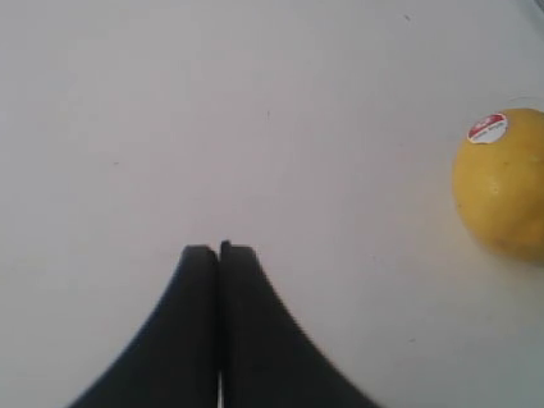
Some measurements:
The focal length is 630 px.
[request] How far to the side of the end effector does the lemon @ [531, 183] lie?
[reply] 121 millimeters right
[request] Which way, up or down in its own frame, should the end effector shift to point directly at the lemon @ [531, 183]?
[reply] down
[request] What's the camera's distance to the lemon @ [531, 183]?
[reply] approx. 241 millimeters
